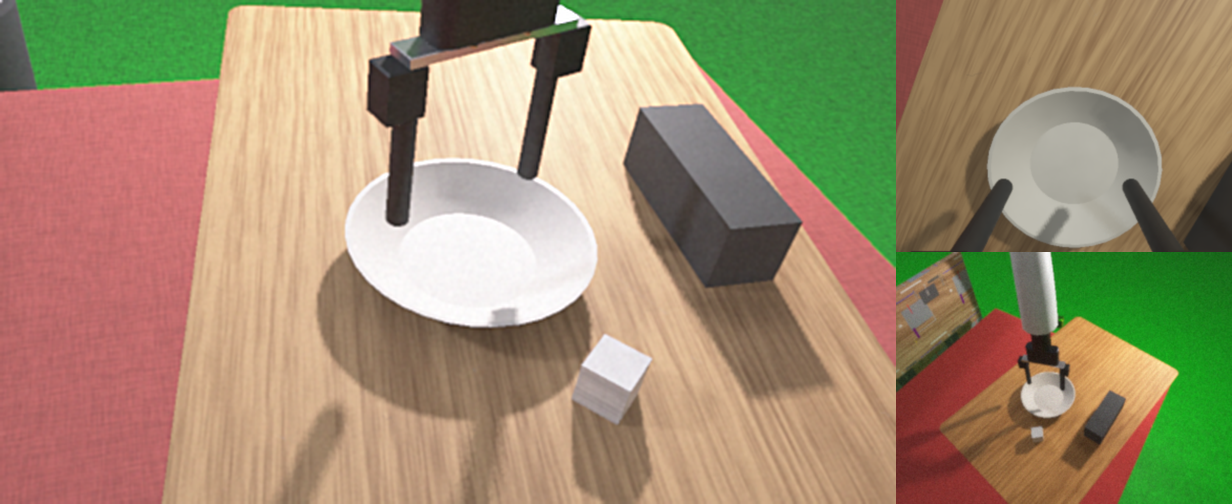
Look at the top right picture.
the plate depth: 21 centimeters
